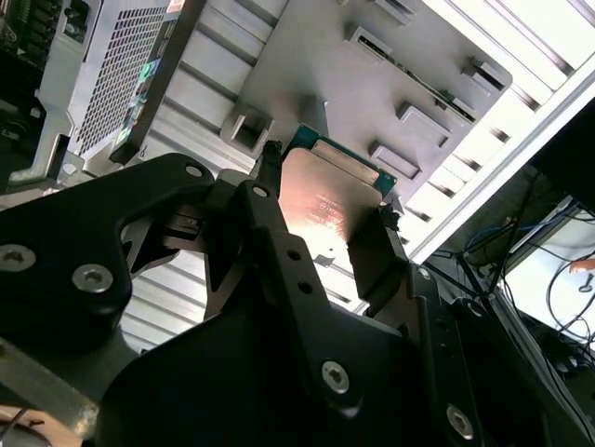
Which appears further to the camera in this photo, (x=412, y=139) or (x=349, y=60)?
(x=412, y=139)

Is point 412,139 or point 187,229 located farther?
point 412,139

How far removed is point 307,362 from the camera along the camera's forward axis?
62 mm

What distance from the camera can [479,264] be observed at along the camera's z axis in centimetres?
149.8

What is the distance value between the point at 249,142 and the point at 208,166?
0.077m

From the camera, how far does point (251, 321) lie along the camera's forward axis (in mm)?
74

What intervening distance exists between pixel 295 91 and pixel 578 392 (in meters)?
2.161

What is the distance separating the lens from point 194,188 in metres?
0.100

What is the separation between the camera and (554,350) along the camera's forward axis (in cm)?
171.2

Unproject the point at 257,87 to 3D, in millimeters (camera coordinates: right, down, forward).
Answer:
(-37, -131, 359)

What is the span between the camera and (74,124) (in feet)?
0.740

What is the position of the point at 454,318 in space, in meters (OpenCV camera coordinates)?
(0.042, 0.026, 0.098)

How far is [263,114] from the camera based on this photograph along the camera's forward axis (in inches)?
14.62

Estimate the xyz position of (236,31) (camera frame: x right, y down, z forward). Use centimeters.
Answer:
(-5.5, -17.6, 33.9)

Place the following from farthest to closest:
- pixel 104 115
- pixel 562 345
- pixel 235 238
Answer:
pixel 562 345 → pixel 104 115 → pixel 235 238

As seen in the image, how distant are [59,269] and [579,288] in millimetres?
1802

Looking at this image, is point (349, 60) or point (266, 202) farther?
point (349, 60)

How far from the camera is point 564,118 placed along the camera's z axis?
1.231 feet

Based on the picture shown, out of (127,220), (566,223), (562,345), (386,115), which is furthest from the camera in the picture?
(562,345)

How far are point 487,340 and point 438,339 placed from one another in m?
0.024

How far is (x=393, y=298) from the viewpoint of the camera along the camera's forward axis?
4.55 inches

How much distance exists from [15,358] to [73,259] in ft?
0.057

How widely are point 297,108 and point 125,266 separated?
0.325 m
